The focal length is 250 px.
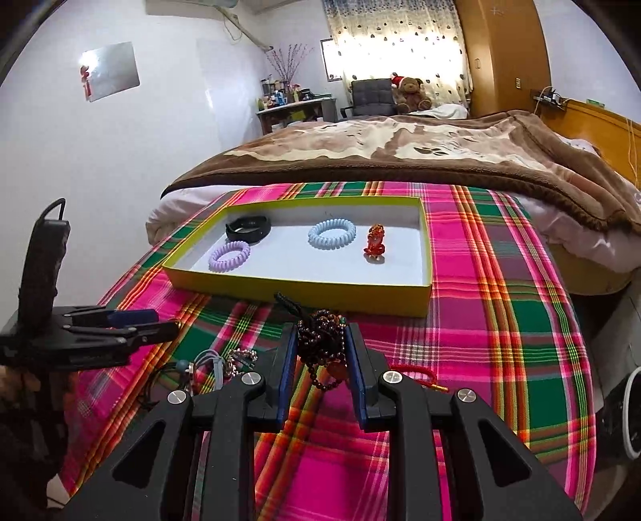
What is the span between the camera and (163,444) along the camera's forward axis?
42 millimetres

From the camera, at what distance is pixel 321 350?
0.366 feet

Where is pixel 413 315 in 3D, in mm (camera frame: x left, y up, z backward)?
(-72, -35, -176)

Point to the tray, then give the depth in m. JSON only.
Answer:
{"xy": [301, 287], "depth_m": 0.188}

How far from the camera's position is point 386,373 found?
76 mm

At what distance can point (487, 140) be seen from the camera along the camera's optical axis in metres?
0.896

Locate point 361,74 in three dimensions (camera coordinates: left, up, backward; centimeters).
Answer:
(-44.9, 203.5, -195.7)

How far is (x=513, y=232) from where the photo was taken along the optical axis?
0.747 feet

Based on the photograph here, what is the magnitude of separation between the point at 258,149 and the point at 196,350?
2.995 ft

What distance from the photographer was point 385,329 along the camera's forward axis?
0.176 metres

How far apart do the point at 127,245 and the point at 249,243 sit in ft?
4.495

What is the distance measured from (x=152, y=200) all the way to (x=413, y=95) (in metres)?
2.403

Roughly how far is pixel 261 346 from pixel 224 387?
0.382 ft

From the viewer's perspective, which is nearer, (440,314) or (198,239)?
(440,314)

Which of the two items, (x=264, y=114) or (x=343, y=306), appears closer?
(x=343, y=306)

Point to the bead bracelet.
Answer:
[321, 341]

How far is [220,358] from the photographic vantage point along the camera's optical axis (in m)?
0.165

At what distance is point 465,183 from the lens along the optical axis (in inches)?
16.73
